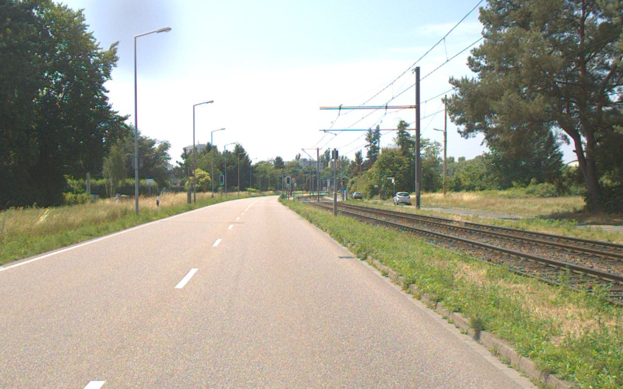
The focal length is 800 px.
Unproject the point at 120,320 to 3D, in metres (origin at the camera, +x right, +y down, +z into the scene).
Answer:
(-2.15, 1.35, 8.99)

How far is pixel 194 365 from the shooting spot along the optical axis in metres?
6.83

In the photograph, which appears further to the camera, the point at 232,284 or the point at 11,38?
the point at 11,38

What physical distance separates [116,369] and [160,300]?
399 cm

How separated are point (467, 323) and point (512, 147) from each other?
119 feet

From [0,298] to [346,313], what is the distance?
468 cm

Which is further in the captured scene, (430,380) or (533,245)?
(533,245)

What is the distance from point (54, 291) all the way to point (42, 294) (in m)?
0.31

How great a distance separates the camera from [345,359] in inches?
281

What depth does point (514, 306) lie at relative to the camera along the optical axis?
8437mm

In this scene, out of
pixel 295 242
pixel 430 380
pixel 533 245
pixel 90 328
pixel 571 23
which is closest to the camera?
pixel 430 380

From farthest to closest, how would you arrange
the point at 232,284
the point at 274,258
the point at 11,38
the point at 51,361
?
the point at 11,38
the point at 274,258
the point at 232,284
the point at 51,361

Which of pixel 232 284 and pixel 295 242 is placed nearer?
pixel 232 284

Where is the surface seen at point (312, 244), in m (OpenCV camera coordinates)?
(0.01, 1.24, 21.02)

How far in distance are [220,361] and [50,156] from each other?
203 ft

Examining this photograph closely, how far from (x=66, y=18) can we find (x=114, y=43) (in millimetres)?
5892

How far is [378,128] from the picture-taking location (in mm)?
60610

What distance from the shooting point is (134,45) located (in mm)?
37610

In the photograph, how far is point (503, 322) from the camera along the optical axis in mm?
8112

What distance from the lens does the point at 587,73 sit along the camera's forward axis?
154 feet

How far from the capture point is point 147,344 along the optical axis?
7.66 meters

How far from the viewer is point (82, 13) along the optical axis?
62.4 metres

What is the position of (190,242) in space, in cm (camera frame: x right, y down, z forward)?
(-323, 123, 2131)
